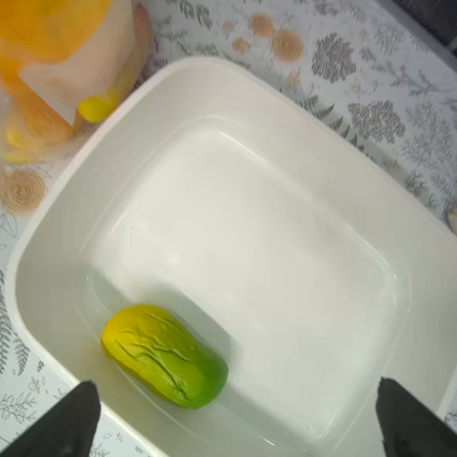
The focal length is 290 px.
Input: How far does the TCP still need to travel forward to reach the level of the yellow-green mango?
Output: I'd say 120 mm.
Input: From the fingertips, how far forward (along the gripper axis) is the tray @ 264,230?
Output: The tray: 231 mm.
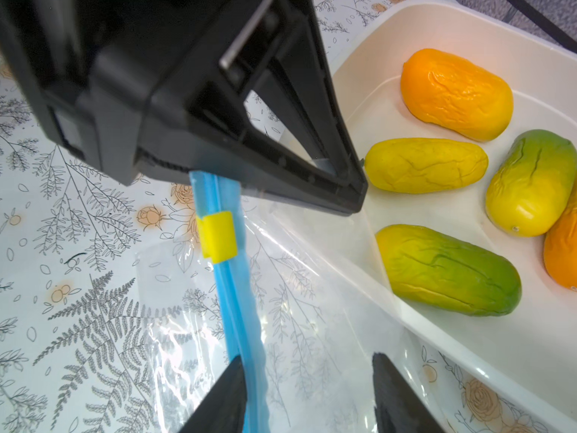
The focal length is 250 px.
Input: How far does the TCP still need to travel forward to reach the level of the zip-top bag @ 314,288?
Output: I'd say 106 mm.
Input: From the fingertips, how far forward (along the gripper axis) is the white tray @ 567,371?
Output: The white tray @ 567,371: 71 mm.
